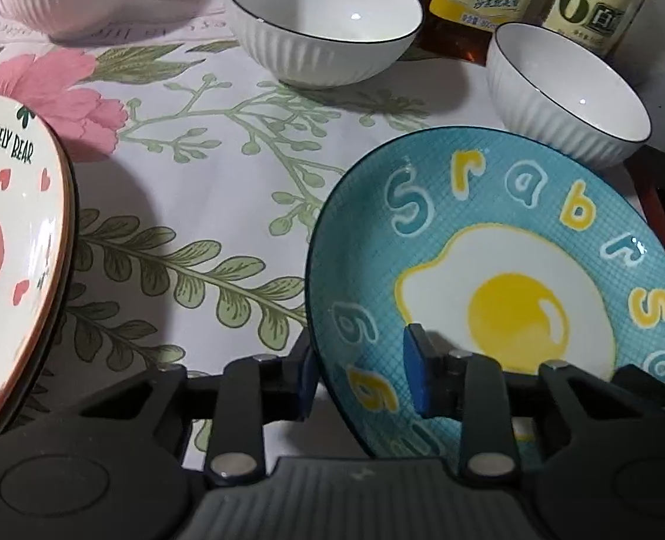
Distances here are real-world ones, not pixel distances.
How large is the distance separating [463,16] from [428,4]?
0.103 feet

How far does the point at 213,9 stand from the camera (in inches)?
11.60

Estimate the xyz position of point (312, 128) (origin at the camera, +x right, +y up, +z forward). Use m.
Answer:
(-0.012, 0.080, 0.240)

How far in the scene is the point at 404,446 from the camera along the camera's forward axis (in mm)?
138

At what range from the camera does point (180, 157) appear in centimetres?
21.6

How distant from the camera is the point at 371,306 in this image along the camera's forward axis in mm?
180

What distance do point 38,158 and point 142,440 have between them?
15.6 centimetres

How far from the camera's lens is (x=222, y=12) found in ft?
0.965

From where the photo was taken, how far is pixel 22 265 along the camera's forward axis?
0.498ft

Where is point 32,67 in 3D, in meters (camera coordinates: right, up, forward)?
(-0.218, 0.138, 0.235)

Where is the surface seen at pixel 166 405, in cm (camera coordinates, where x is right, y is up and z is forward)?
(-3.3, -2.8, 8.1)

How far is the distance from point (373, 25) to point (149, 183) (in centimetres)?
17.5

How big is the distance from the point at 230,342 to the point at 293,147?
0.113 m

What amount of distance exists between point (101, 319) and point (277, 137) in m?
0.133

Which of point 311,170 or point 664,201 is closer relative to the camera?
point 311,170

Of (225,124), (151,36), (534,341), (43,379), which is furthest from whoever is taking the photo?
(151,36)

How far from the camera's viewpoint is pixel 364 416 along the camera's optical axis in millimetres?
137

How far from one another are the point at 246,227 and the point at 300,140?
0.065 m

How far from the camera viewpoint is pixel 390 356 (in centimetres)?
16.7

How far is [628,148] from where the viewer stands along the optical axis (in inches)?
7.94

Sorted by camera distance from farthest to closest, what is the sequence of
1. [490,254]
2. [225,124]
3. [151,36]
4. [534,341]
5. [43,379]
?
1. [151,36]
2. [225,124]
3. [490,254]
4. [534,341]
5. [43,379]

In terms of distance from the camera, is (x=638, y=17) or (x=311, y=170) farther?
(x=638, y=17)

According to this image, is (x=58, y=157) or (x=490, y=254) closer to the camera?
(x=58, y=157)
